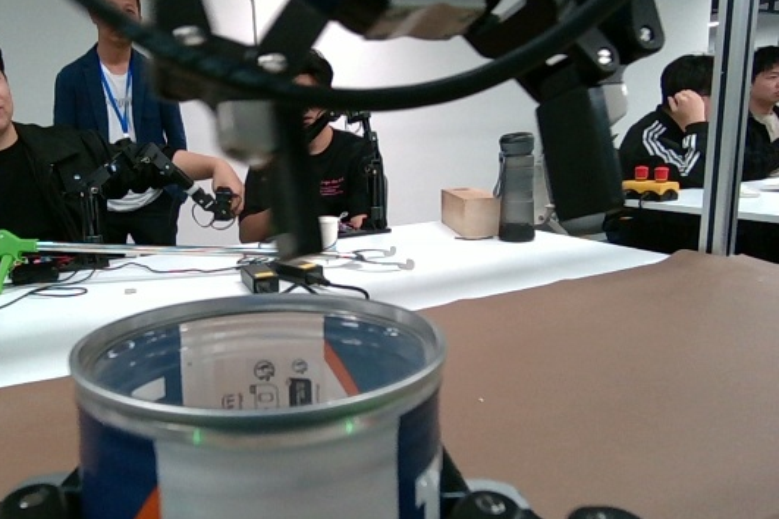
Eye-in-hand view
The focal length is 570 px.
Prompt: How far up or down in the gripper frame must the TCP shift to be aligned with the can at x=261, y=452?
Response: 3.8 cm up

